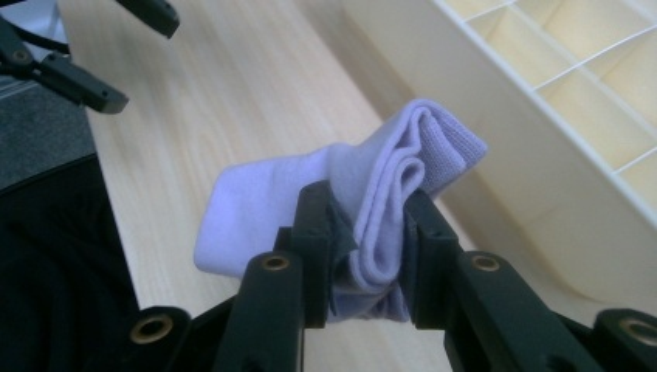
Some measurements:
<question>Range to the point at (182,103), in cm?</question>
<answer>24 cm</answer>
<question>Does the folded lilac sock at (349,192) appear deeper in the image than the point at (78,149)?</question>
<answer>no</answer>
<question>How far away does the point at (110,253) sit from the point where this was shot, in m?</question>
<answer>0.30 m</answer>
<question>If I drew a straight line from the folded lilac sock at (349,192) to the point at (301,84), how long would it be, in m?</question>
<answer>0.17 m</answer>
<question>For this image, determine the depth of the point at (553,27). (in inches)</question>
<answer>10 in</answer>
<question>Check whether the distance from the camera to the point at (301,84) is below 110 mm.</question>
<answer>no</answer>
